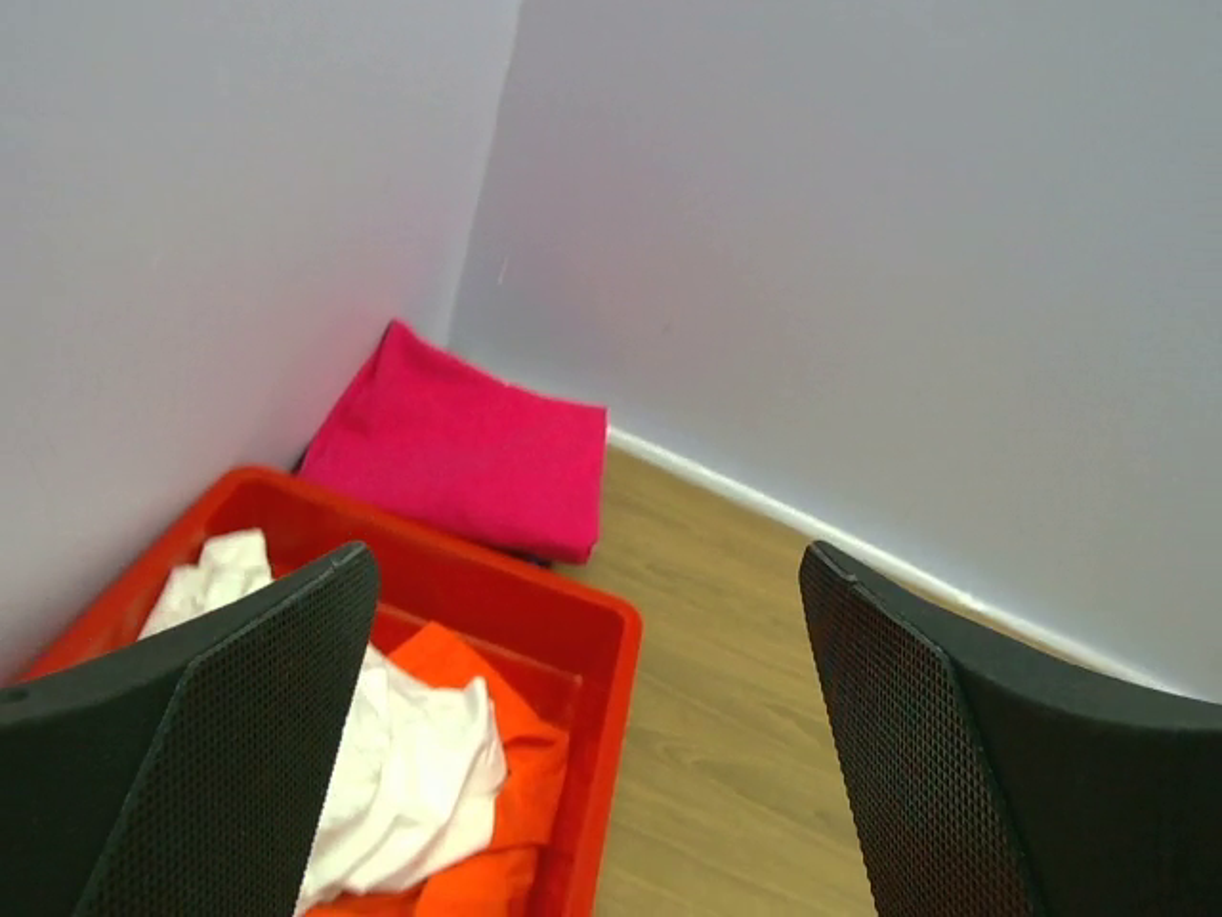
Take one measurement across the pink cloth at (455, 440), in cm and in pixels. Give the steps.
Actual size ≈ 22.4 cm
Endpoints: (343, 396), (599, 496)
Size in pixels = √((599 − 343)² + (496 − 396)²) = 275 px
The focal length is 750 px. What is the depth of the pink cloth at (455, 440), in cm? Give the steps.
Distance = focal length × actual size ÷ size in pixels = 750 × 22.4 ÷ 275 = 61.1 cm
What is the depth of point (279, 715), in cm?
10.8
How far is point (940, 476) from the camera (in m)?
0.73
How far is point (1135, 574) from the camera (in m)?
0.73
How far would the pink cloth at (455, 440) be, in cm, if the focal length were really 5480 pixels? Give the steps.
Distance = focal length × actual size ÷ size in pixels = 5480 × 22.4 ÷ 275 = 446.4 cm
